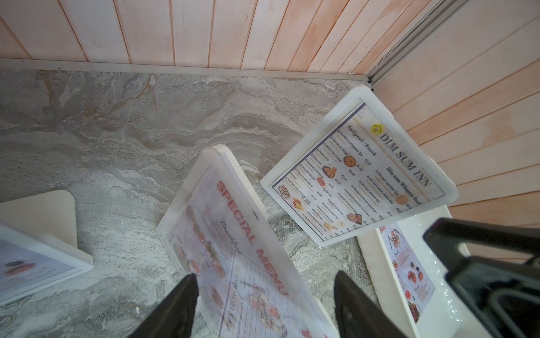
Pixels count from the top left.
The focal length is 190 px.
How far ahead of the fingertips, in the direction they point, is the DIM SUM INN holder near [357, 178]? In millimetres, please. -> 163
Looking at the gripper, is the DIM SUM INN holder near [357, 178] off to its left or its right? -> right
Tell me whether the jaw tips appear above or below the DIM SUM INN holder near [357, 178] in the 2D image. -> below
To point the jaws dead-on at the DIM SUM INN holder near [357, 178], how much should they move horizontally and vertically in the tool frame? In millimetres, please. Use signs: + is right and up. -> [125, -35]
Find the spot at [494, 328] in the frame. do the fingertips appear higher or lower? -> higher
